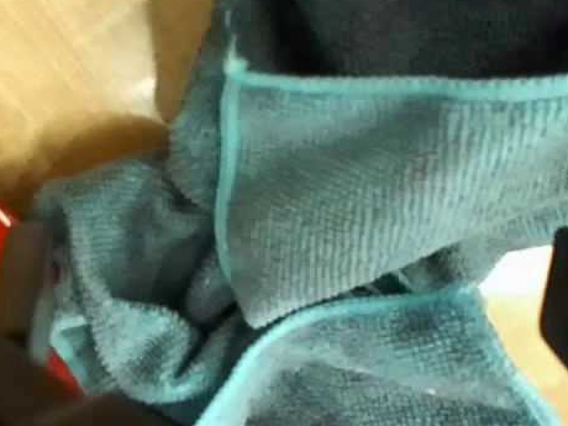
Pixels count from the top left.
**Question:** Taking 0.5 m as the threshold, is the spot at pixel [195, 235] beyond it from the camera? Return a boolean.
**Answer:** False

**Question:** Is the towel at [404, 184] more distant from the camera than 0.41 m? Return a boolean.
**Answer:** False

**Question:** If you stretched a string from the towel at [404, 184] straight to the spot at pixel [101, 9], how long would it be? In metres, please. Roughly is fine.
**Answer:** 0.10 m.

